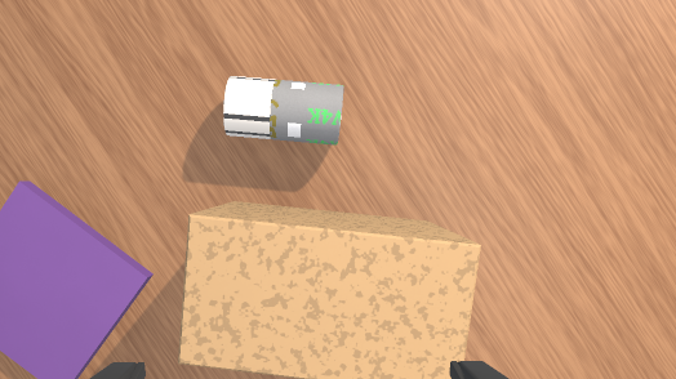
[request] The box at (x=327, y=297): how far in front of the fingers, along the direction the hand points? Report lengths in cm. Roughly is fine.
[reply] The box at (x=327, y=297): 4 cm.
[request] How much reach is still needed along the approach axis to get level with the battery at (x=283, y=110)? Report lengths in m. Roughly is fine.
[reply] The battery at (x=283, y=110): 0.11 m.
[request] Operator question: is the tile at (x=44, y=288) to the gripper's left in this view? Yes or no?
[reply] yes
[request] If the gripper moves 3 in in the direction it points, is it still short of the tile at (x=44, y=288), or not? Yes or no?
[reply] yes
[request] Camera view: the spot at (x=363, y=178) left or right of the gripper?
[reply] Right, that's it.
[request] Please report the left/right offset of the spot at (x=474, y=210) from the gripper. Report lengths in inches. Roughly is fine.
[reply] I'd say 3 in right.
